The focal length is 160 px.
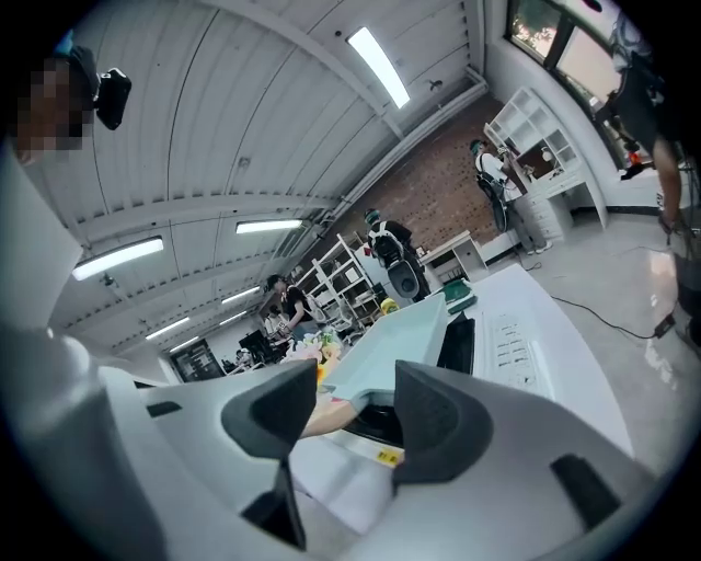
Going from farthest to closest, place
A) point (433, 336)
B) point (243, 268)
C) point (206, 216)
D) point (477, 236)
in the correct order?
1. point (243, 268)
2. point (477, 236)
3. point (206, 216)
4. point (433, 336)

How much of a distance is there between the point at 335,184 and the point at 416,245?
7.028 feet

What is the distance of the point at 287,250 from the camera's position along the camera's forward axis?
421.9 centimetres

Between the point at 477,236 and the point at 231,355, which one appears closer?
the point at 477,236

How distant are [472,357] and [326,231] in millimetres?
4360

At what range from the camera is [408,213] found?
120.05 inches

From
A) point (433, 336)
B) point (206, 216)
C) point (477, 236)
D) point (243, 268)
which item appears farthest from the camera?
point (243, 268)

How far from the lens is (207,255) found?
2.559 meters

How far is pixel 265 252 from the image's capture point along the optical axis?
406.1 cm

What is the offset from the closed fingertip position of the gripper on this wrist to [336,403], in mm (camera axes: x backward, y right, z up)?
(-46, -12, -77)

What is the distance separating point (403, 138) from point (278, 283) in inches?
127.64

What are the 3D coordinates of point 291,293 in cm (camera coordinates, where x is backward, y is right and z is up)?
(-188.4, -73.9, -13.5)

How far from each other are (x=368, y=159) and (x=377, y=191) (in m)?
0.686

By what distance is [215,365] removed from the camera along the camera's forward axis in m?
4.218

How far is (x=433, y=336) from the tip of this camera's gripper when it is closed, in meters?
0.140

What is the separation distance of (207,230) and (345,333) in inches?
133.48

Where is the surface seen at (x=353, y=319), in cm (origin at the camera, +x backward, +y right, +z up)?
(-357.3, -2.1, -82.9)

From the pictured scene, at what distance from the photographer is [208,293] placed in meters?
3.596

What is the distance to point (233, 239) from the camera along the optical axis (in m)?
2.746

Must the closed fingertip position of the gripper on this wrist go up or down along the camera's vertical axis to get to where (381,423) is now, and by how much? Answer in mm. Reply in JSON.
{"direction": "down", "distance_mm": 123}

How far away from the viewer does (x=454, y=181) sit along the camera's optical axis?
2.412m

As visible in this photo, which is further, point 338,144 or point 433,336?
point 338,144

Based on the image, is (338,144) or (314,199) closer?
(338,144)

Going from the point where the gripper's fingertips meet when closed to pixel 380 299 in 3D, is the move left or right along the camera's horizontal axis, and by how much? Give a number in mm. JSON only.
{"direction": "right", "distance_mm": 92}

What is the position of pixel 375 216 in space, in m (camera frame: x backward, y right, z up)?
(-2.113, 0.281, 0.877)

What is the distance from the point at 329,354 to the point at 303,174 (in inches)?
114.46

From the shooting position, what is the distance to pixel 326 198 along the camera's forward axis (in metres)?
3.492
